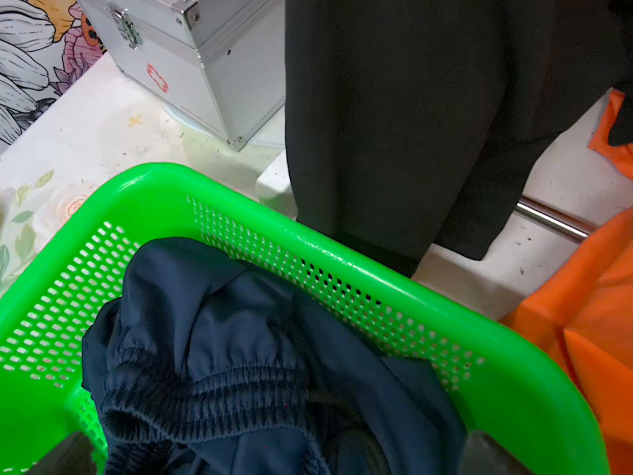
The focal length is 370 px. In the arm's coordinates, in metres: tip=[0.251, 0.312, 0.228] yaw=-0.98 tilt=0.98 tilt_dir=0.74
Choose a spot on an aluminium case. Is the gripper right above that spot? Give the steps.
Aluminium case: pixel (191, 31)
Where the gripper would land: (322, 453)
Error right in the image ~ -0.093 m
Error up in the image ~ 0.287 m
Image right, in the arm's axes = (cos(yaw), sin(yaw)) = (cos(-0.98), sin(-0.98)) = (0.557, -0.830)
Image up, in the arm's axes = (-sin(yaw), cos(yaw)) = (0.830, 0.557)
Move = error right * image right + error up * image up = -0.093 * (0.557, -0.830) + 0.287 * (0.830, 0.557) = (0.186, 0.237) m
Goal = tip + move = (0.251, 0.312) + (0.186, 0.237) = (0.437, 0.549) m
Distance to move = sqrt(0.186**2 + 0.237**2) = 0.301 m
Lined up (within 0.02 m)? 0.301 >= 0.02, so no
